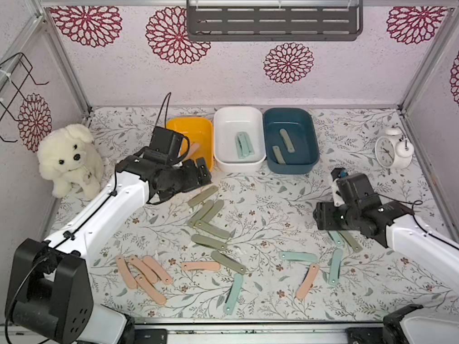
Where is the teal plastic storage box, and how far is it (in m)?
(301, 125), 1.156 m
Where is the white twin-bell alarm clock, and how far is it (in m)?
(393, 153), 0.985 m
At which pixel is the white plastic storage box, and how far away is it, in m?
(239, 131), 1.155 m
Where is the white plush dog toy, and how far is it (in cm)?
(68, 158), 88.1 cm
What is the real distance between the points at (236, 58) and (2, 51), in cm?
65.6
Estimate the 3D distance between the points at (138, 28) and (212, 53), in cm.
24.1
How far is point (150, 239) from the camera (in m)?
0.92
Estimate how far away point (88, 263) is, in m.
0.46
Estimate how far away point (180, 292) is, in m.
0.83
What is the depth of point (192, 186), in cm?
76.3
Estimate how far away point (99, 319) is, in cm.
56.5
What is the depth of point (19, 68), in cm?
85.3
